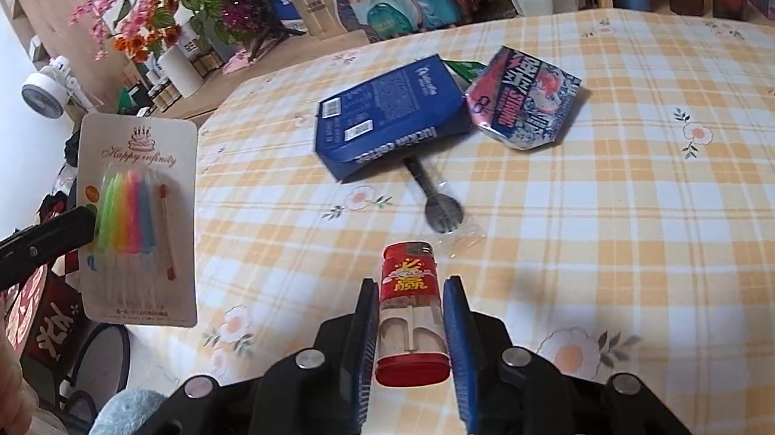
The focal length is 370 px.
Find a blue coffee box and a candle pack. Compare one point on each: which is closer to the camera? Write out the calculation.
Blue coffee box: at (393, 118), depth ≈ 33.5 cm
Candle pack: at (138, 224), depth ≈ 14.2 cm
Depths: 14.2 < 33.5
Answer: candle pack
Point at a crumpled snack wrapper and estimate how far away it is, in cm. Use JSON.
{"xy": [523, 100], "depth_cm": 31.1}
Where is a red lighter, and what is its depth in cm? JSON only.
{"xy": [410, 313], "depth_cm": 12.6}
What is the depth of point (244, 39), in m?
1.001
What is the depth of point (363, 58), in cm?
57.3
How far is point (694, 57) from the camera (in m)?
0.311
